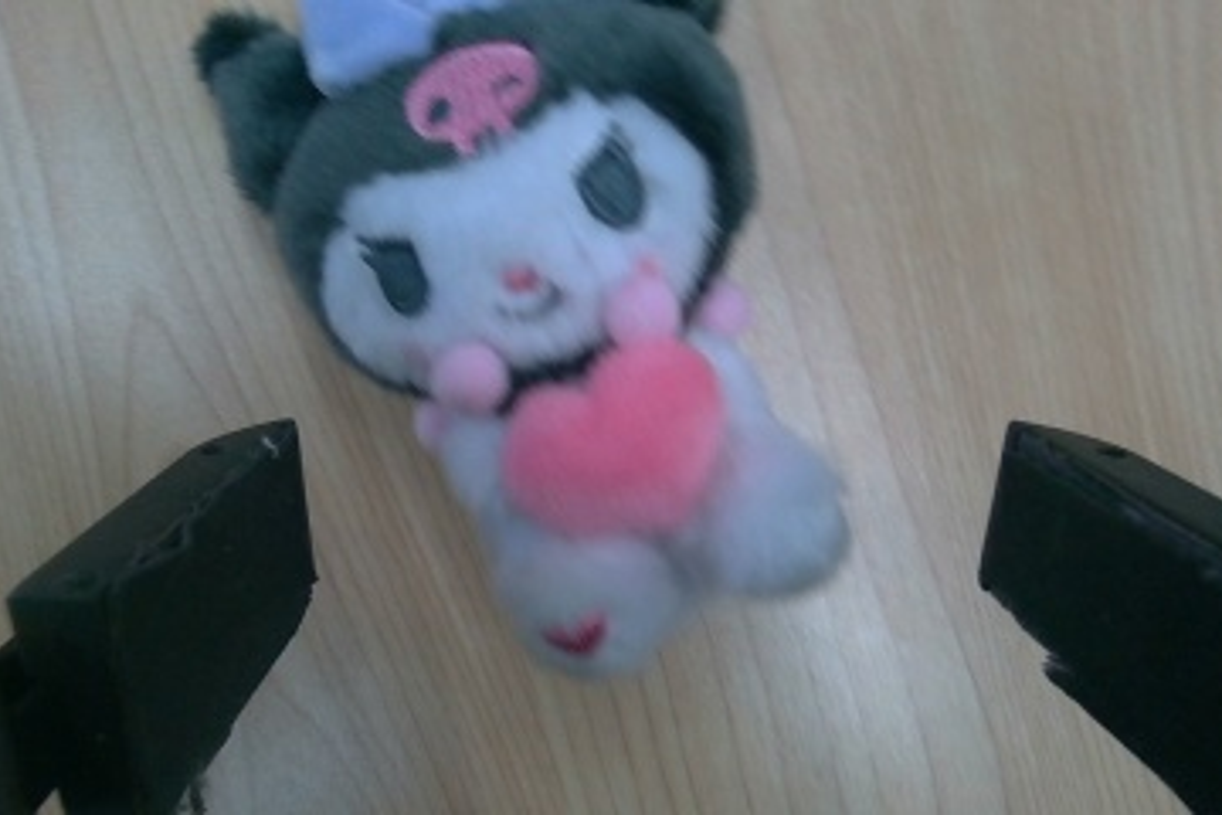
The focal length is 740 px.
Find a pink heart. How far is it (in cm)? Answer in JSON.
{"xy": [612, 443], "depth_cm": 9.3}
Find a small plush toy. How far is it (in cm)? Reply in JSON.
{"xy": [493, 161], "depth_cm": 9.8}
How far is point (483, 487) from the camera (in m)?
0.104
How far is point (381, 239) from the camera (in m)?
0.101
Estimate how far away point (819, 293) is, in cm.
14.7
